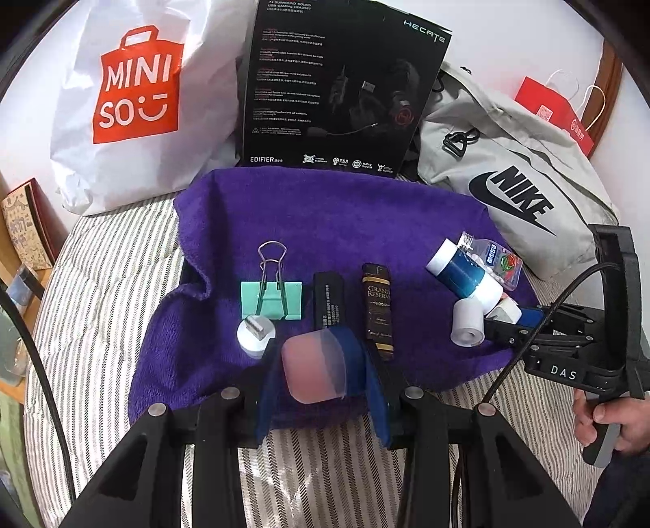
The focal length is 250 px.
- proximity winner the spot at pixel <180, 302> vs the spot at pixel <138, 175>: the spot at pixel <180, 302>
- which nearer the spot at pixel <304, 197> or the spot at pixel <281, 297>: the spot at pixel <281, 297>
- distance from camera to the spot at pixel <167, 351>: 111 millimetres
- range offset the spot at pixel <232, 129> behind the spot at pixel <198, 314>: 89 millimetres
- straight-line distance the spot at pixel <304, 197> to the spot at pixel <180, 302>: 157 millimetres
